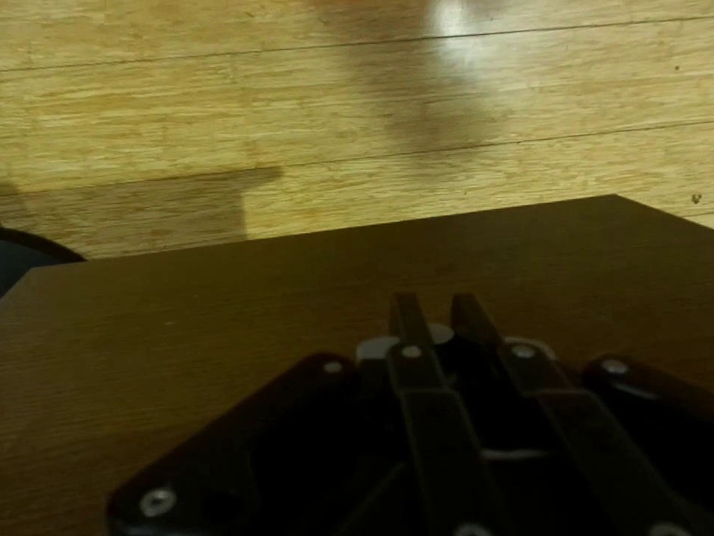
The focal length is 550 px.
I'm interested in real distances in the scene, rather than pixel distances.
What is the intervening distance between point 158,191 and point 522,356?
2.032 ft

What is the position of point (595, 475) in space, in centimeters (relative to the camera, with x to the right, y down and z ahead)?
(3.5, 3.1, 8.3)

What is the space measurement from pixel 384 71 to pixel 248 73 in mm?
165

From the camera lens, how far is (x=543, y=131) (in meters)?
0.743

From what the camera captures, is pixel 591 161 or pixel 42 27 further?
pixel 591 161

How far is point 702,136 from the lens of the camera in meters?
0.796

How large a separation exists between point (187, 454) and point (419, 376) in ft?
0.165

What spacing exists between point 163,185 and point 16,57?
0.203 meters

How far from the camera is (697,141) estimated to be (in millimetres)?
797

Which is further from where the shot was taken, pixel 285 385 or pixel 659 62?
pixel 659 62

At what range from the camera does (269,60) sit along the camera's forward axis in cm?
63.9

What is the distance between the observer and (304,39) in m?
0.639

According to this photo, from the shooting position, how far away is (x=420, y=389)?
109 millimetres

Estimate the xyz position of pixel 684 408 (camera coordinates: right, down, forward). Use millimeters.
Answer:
(63, 27, 108)

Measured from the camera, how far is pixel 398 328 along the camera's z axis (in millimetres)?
148

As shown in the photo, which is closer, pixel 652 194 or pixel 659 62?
pixel 659 62

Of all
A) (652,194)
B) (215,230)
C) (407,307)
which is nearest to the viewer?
(407,307)

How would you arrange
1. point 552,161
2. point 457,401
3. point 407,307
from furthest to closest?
point 552,161
point 407,307
point 457,401

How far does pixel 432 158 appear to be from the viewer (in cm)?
72.5

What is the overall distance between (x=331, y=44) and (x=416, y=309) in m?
0.565

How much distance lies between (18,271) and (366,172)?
44.0cm

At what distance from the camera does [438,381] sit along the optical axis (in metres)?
0.115

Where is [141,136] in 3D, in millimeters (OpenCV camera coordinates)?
(-256, -156, 639)
